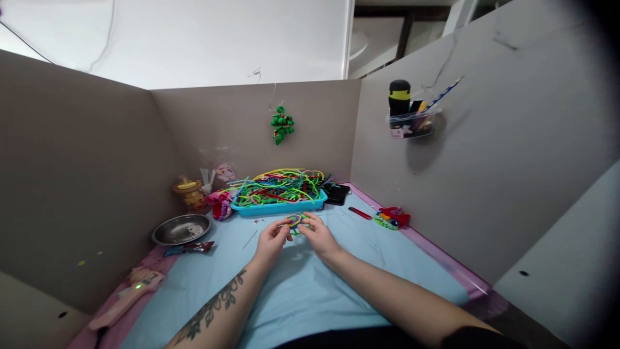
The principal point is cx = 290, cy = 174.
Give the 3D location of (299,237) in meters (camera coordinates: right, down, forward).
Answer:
(0.027, 0.251, 0.456)

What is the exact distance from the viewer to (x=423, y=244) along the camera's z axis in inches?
16.34

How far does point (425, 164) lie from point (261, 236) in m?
0.476

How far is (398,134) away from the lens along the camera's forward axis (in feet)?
1.188

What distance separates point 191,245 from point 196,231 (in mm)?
99

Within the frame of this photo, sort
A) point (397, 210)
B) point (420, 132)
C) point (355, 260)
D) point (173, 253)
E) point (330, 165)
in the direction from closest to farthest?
1. point (355, 260)
2. point (420, 132)
3. point (173, 253)
4. point (397, 210)
5. point (330, 165)

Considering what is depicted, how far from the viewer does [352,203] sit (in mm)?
629

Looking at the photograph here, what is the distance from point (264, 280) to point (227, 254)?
0.513ft

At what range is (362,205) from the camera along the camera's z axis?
23.97 inches

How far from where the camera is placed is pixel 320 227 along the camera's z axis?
36.4cm

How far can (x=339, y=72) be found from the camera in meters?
1.737

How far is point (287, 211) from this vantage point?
22.49 inches

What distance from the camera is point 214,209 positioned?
591 millimetres

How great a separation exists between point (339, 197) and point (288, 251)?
355 millimetres

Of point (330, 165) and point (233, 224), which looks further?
point (330, 165)

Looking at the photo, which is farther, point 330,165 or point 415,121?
point 330,165

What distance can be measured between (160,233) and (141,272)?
5.43 inches

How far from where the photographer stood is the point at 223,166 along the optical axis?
2.228 ft

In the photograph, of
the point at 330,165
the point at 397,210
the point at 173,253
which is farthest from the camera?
the point at 330,165

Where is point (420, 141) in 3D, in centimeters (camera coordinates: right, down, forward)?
(33.5, -11.4, 39.1)

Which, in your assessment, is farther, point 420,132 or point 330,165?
point 330,165

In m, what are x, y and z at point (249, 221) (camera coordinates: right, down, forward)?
(-0.149, 0.226, 0.553)

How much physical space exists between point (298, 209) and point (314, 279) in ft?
0.899
